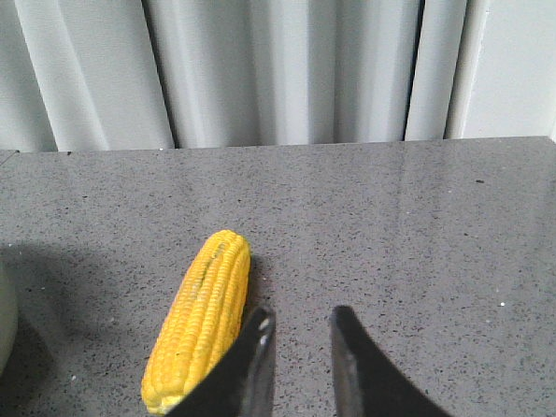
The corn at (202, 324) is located seven inches from the end effector's fingertips.
